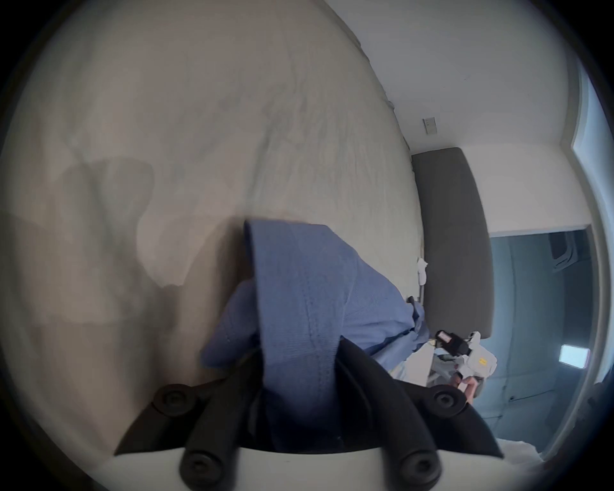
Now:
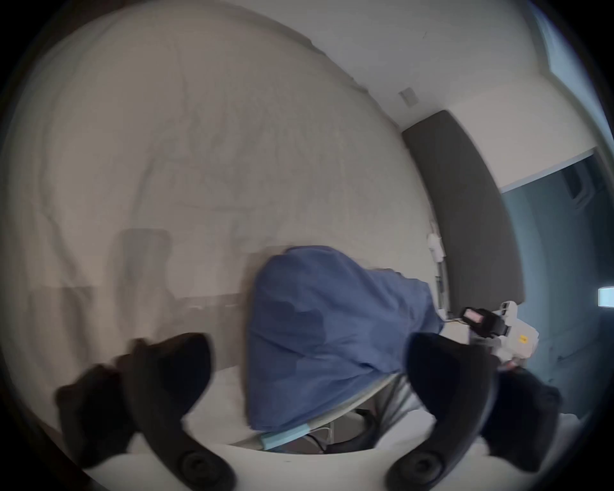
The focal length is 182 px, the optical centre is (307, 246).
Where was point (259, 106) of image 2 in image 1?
[342, 110]
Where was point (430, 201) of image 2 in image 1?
[422, 227]
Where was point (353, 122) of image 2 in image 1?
[389, 143]
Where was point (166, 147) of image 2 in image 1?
[282, 120]
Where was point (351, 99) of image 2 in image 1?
[387, 117]
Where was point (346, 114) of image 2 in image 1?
[385, 134]
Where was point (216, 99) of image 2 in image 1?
[315, 86]
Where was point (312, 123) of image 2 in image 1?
[371, 140]
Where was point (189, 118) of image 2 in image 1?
[298, 96]
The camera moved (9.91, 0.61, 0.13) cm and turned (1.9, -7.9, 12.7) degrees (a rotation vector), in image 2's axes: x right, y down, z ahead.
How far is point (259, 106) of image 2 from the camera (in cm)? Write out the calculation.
Same point in image 1: (342, 110)
Lens distortion: too large to triangulate
Depth ≈ 19.5 cm
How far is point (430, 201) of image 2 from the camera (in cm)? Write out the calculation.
Same point in image 1: (422, 227)
Lens distortion: too large to triangulate
Depth ≈ 99.4 cm
